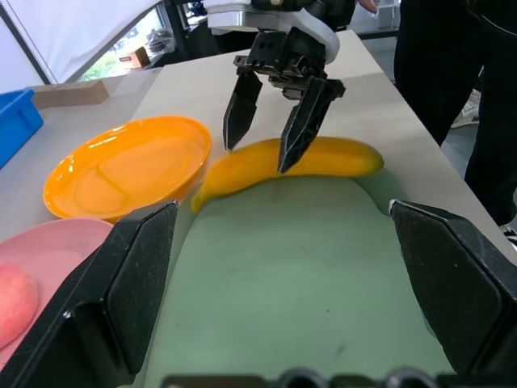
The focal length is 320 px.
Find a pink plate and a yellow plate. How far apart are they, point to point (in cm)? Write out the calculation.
Pink plate: at (54, 246), depth ≈ 29.9 cm
Yellow plate: at (144, 162), depth ≈ 39.7 cm
Difference in the image plane ≈ 10.4 cm
Depth difference = 39.7 - 29.9 = 9.8 cm
Distance = √(difference in the image plane² + depth difference²) = √(10.4² + 9.8²) = 14.3 cm
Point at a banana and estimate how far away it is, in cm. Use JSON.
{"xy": [333, 157], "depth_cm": 27.8}
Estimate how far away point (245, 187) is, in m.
0.314
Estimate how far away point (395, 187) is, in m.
0.280
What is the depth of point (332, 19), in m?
0.247
